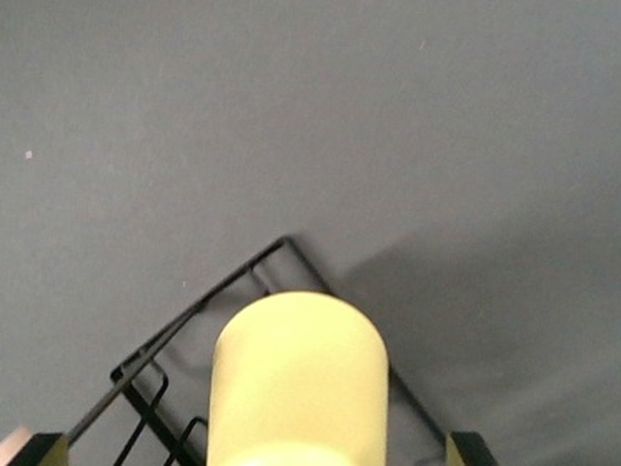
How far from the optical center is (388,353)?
353 millimetres

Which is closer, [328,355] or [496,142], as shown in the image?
[328,355]

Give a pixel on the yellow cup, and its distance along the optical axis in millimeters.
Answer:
[298, 426], 203 millimeters

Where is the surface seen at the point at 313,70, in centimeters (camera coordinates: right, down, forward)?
(0.1, -8.3, 33.0)

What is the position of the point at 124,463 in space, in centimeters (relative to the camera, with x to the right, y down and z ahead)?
(-11.3, 14.0, 38.6)

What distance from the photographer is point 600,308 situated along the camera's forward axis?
0.34 meters

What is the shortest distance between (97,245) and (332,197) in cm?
13.7

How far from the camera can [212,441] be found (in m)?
0.22

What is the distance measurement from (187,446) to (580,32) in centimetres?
30.8

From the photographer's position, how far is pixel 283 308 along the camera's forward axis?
248 millimetres

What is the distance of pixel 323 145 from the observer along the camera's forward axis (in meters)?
0.34

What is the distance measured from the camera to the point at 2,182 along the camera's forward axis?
1.188ft

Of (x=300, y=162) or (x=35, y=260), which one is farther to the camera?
(x=35, y=260)

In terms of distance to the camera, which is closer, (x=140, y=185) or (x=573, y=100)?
(x=573, y=100)

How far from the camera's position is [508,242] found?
334 millimetres

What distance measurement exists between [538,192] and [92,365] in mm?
267

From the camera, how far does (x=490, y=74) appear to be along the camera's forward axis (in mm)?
320

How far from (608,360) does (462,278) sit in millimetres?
87
